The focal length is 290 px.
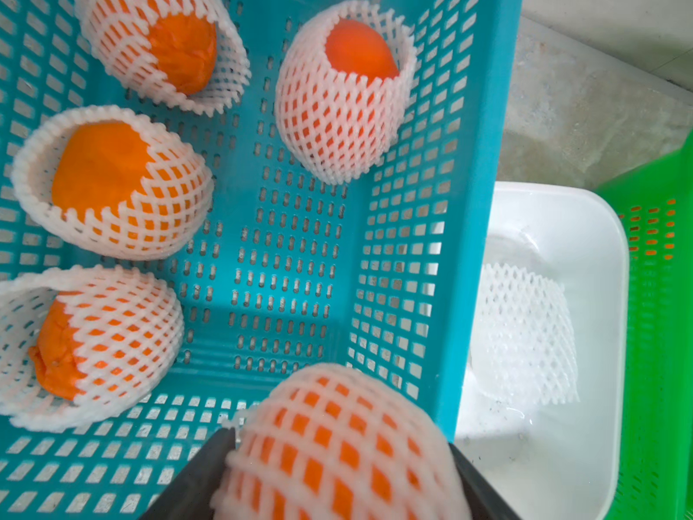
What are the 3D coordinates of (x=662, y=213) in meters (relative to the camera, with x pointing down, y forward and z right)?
(-0.033, 0.244, 0.245)

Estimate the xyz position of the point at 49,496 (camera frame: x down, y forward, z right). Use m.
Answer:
(0.098, 0.115, -0.132)

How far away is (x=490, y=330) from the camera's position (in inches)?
10.13

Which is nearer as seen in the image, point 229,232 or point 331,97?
point 331,97

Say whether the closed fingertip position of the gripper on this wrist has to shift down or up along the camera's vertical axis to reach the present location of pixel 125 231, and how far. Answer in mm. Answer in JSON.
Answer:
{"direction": "up", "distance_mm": 68}

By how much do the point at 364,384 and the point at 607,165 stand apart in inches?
13.93

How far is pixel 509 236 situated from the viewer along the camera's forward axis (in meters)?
0.260

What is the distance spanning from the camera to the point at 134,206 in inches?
5.39

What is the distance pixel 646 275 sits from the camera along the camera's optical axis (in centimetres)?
25.1

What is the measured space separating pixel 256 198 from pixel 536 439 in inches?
12.61

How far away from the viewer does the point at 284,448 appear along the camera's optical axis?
6.7cm

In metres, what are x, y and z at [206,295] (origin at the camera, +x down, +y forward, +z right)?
(0.024, 0.204, -0.102)

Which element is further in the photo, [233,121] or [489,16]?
[233,121]

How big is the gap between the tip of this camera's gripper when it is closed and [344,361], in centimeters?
13.1

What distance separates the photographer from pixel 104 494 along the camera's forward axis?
12.3 centimetres

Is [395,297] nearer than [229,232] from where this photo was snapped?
Yes

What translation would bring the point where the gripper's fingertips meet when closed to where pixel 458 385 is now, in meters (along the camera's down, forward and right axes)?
(0.003, 0.051, 0.061)

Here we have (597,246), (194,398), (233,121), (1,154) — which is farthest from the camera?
(597,246)

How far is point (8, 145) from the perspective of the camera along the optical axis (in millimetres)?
138

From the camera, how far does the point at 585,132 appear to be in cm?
29.9

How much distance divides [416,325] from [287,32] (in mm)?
218

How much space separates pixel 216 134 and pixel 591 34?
35.6 cm

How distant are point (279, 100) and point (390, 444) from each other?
0.592 feet

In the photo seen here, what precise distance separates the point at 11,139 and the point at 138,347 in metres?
0.119

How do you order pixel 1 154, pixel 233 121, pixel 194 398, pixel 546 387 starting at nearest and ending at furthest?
pixel 1 154, pixel 194 398, pixel 233 121, pixel 546 387

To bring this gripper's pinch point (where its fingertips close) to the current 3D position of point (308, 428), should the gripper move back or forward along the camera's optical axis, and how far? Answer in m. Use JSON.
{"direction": "back", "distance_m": 0.023}

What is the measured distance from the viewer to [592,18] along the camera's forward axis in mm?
296
